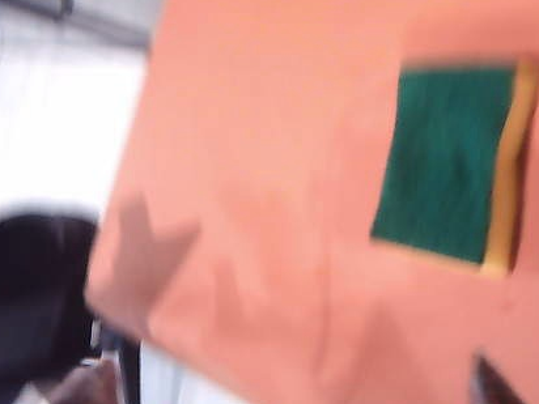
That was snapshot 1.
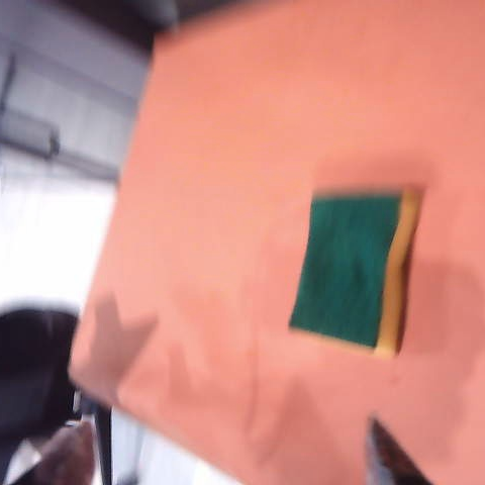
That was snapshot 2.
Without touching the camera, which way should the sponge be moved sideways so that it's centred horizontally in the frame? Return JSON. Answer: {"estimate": "left"}
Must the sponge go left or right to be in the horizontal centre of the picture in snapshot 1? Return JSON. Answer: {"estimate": "left"}
